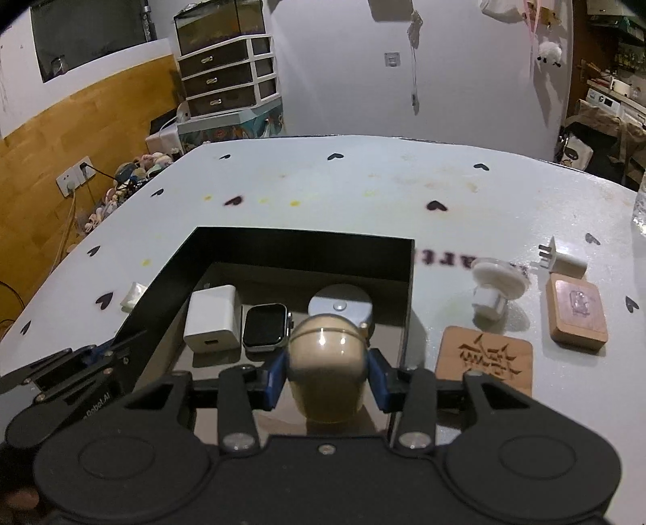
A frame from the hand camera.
the beige oval case at pixel 328,363 camera depth:
0.12m
proximity winner the box at pixel 306,250 vs the engraved wooden coaster at pixel 484,359:
the engraved wooden coaster
the engraved wooden coaster at pixel 484,359 / the box at pixel 306,250 distance:
0.16m
the wooden block at pixel 577,311 camera distance:
0.20m
viewer distance to pixel 428,358:
0.21m
the white plug adapter at pixel 565,260 camera distance:
0.23m
pixel 81,352 distance to camera:
0.15m
